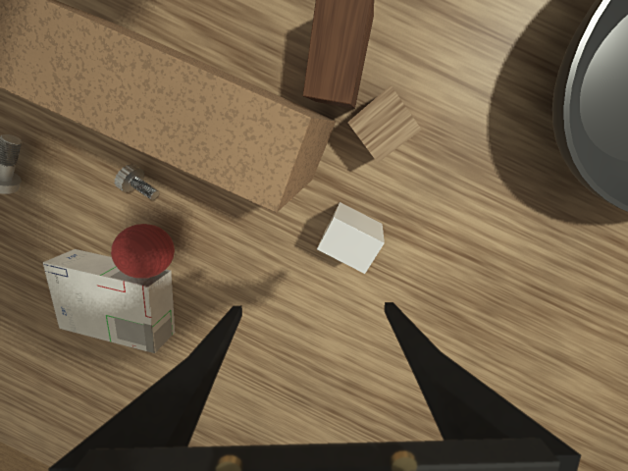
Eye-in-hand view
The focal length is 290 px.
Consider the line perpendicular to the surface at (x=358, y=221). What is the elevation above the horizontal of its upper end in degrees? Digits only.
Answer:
0
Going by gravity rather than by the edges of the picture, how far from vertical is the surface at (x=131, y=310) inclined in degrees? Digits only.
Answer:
90
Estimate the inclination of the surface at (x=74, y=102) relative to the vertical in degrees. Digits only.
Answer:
90
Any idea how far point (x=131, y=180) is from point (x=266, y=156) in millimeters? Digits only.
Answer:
202
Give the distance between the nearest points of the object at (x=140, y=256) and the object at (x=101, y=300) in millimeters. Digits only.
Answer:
8
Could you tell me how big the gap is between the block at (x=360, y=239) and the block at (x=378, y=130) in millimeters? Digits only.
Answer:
50
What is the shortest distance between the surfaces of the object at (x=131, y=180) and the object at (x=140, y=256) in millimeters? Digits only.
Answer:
26
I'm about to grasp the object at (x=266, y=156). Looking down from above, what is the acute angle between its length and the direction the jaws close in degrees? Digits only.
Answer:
23
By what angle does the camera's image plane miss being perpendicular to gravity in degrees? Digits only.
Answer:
23
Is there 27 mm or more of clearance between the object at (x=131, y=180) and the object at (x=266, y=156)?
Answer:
yes
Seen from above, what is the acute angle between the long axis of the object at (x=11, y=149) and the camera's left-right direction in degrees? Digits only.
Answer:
51
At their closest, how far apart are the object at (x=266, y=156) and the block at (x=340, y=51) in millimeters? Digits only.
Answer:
7
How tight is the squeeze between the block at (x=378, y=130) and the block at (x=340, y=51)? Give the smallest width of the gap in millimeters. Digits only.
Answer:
7
